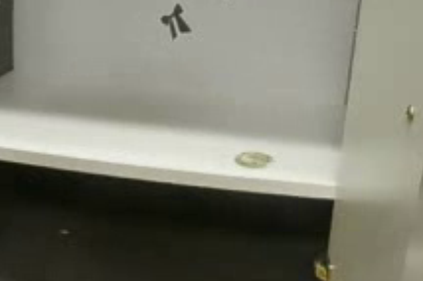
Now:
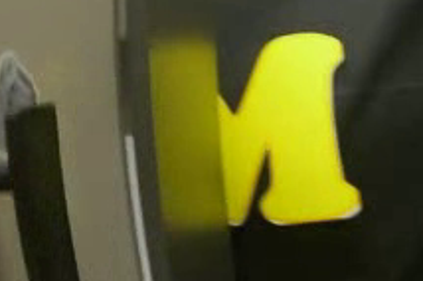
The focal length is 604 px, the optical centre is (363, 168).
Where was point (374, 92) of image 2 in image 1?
out of view
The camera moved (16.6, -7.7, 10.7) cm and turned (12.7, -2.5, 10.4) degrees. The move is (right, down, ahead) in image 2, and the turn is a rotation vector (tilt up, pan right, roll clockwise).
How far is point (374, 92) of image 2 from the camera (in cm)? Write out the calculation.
Match in image 1: out of view, so can't triangulate
Depth ≈ 88.7 cm
